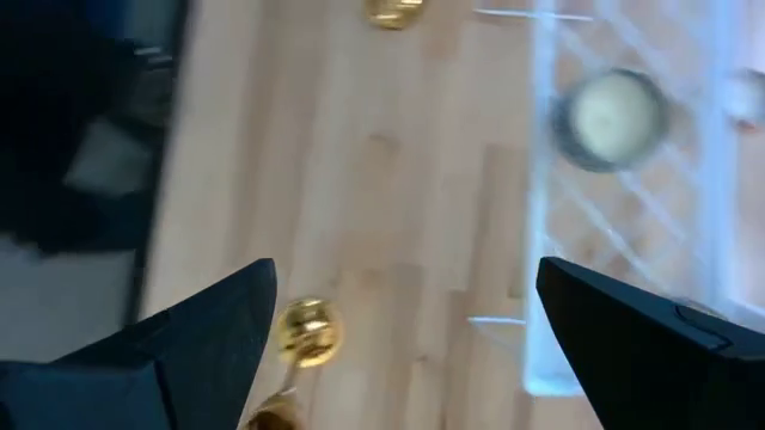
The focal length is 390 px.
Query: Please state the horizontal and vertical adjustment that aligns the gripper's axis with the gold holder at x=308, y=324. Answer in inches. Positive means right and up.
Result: (-3.2, -7.1)
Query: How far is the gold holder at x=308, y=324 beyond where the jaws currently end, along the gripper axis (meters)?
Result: 0.228
